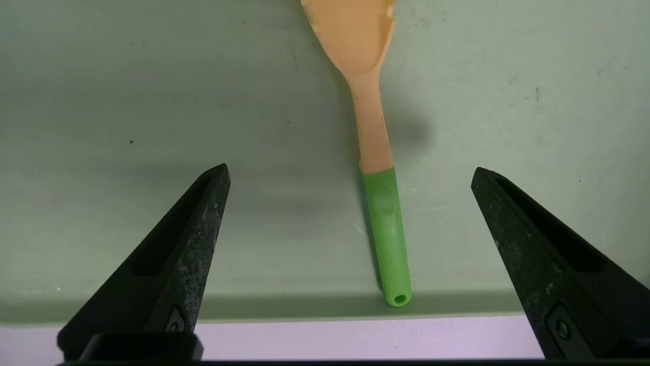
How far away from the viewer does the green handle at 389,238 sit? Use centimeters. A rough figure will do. The green handle at 389,238 sits about 15 centimeters away.
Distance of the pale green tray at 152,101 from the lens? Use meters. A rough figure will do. Maybe 0.13 meters.
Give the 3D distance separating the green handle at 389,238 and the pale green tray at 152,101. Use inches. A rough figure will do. The distance is about 5 inches.
